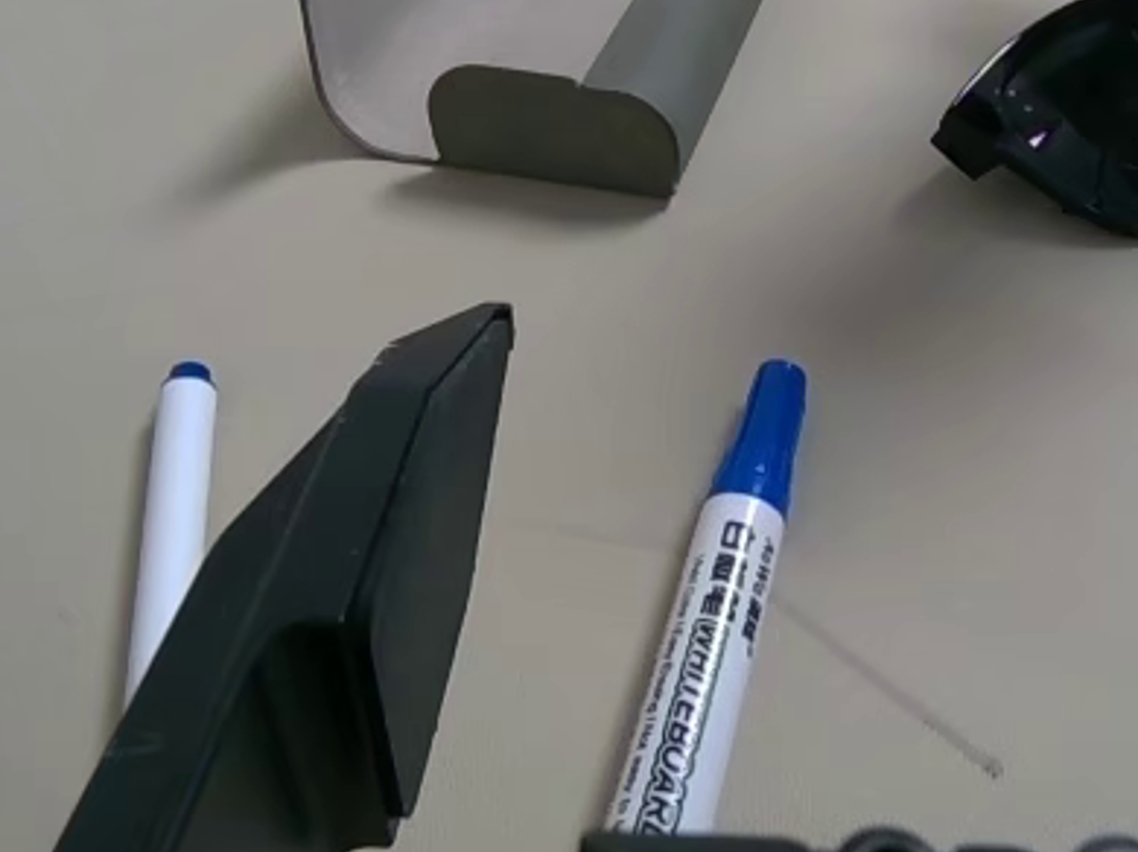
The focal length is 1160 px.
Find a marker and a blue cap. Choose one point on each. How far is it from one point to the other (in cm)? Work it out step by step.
Marker: pixel (666, 795), depth ≈ 15.8 cm
Blue cap: pixel (757, 468), depth ≈ 19.6 cm
Offset across the image ≈ 4.2 cm
Depth offset = 19.6 - 15.8 = 3.8 cm
Distance = √(offset across the image² + depth offset²) = √(4.2² + 3.8²) = 5.7 cm
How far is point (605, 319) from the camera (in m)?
0.238
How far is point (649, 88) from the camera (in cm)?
25.2
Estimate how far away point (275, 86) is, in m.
0.297
